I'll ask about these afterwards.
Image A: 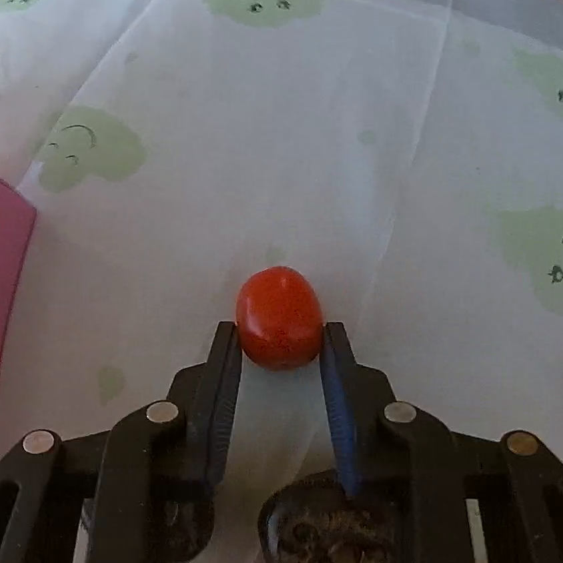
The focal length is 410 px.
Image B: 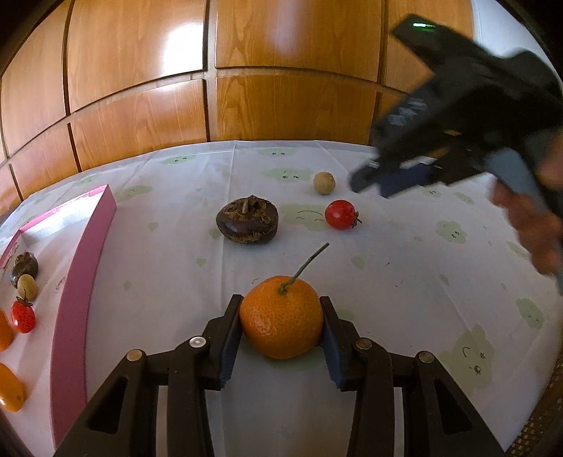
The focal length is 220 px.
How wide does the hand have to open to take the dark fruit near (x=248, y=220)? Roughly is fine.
~49 mm
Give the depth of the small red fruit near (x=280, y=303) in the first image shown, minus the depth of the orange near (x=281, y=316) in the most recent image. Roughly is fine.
30 mm
